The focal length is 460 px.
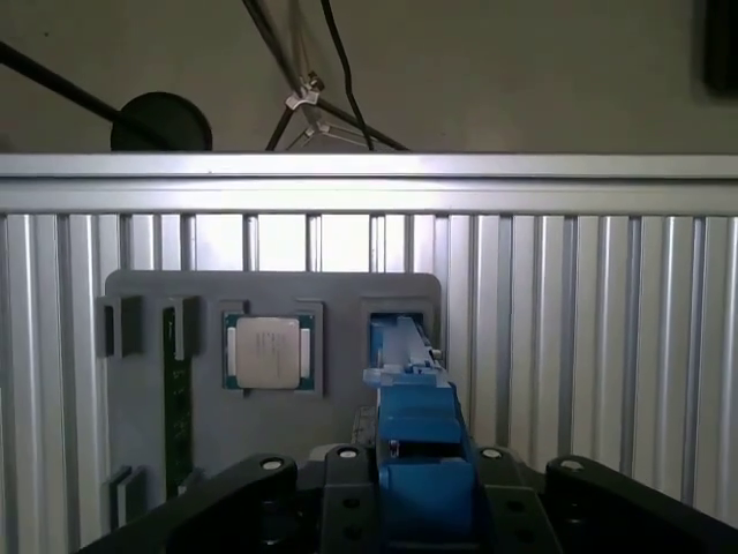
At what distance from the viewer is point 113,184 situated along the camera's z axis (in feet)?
0.960

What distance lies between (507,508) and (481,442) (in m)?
0.216

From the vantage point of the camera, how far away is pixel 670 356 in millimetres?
294

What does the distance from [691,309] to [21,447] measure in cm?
44.0

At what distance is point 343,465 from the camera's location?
10.9 cm

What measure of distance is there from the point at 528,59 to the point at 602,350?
0.986 meters

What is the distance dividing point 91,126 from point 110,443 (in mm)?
1014

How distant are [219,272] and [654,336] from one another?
282mm

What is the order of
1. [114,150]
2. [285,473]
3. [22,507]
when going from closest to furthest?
[285,473]
[22,507]
[114,150]

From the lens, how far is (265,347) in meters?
0.273

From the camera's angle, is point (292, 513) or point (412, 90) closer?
point (292, 513)

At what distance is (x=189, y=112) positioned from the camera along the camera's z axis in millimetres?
1002

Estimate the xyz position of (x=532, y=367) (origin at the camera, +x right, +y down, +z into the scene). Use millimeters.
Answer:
(106, 54, 295)

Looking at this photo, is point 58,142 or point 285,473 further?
point 58,142

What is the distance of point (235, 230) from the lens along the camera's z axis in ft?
0.959

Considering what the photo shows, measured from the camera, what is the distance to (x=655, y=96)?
42.10 inches

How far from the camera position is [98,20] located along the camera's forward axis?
3.439ft

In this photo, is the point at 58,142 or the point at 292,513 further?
the point at 58,142

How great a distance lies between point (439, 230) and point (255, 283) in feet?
0.400

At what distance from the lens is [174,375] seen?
271 millimetres

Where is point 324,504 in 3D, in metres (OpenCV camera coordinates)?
(-0.009, 0.045, 0.092)

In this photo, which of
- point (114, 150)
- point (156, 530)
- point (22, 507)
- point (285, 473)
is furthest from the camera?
point (114, 150)

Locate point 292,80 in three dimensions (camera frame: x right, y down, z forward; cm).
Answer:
(-11.2, -30.0, 67.1)
